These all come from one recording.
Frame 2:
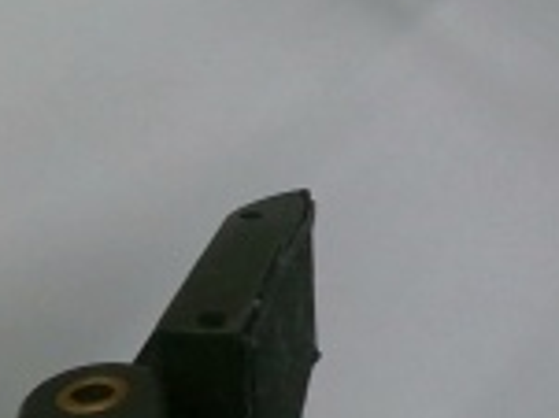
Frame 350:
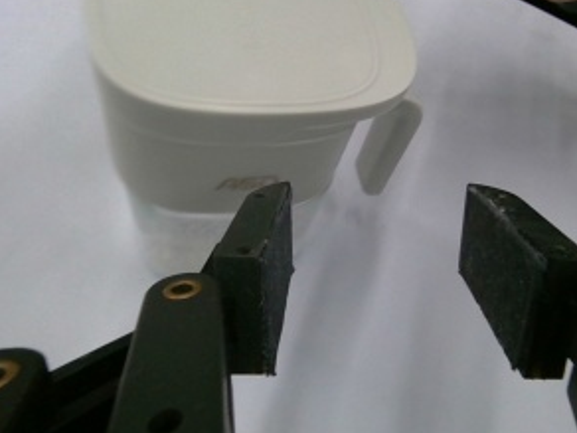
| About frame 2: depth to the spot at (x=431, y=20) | 27.2 cm |
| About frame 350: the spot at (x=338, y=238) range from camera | 21.8 cm |
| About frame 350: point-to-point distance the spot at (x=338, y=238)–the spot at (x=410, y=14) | 20.9 cm |
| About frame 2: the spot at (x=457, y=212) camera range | 23.4 cm |
